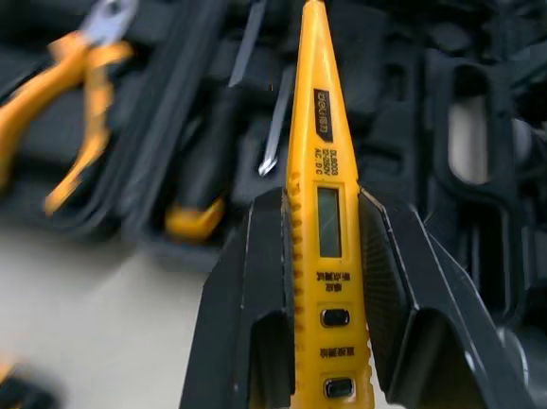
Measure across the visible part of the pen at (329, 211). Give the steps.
Actual size ≈ 1.6 cm
Edges: (290, 212), (357, 211)
Size in the image = √((357 - 290)² + (212 - 211)²) = 67 px
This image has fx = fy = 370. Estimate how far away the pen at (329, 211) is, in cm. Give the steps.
Depth = focal length × actual size / size in the image = 370 × 1.6 / 67 = 8.8 cm
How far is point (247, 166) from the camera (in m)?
0.190
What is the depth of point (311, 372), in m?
0.074
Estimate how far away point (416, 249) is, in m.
0.065
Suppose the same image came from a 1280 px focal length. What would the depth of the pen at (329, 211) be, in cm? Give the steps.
Depth = focal length × actual size / size in the image = 1280 × 1.6 / 67 = 30.6 cm
